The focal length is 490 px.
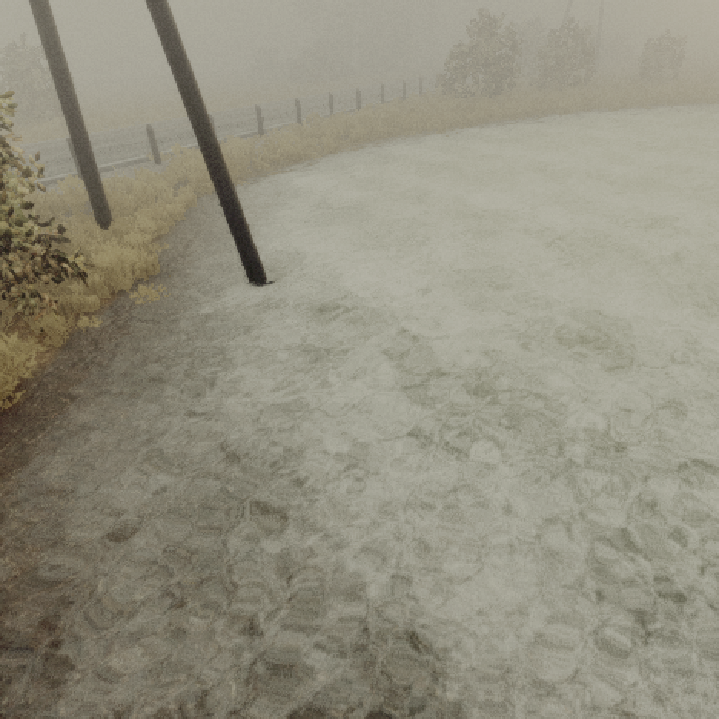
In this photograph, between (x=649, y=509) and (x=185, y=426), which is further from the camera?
(x=185, y=426)

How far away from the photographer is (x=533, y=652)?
283cm

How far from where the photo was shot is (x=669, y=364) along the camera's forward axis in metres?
5.64

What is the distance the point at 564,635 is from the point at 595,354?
3.74 m

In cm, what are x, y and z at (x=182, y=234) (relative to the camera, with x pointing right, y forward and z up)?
(-353, 998, 243)

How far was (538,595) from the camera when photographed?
3.16 meters

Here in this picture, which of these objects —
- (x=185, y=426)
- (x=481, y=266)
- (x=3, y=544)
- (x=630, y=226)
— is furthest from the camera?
(x=630, y=226)

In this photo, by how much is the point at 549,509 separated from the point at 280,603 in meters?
2.18

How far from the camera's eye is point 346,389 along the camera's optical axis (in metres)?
5.27

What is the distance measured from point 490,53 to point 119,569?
27.7m

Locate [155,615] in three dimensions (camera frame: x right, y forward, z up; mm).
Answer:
(-1325, 3040, -1670)

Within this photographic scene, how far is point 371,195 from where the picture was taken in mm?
12391

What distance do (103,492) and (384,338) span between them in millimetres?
3591

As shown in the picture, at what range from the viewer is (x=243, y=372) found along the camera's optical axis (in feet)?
18.3

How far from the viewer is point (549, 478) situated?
4.11 metres

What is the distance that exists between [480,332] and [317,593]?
4129mm

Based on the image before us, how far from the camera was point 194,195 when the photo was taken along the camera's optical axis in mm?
11643

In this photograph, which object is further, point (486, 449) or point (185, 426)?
point (185, 426)

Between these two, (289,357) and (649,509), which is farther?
(289,357)

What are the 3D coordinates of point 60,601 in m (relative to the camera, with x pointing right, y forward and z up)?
(-1.99, 3.12, -1.62)

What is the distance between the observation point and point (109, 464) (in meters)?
4.26

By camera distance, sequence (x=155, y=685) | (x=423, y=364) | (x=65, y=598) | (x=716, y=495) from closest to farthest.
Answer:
1. (x=155, y=685)
2. (x=65, y=598)
3. (x=716, y=495)
4. (x=423, y=364)
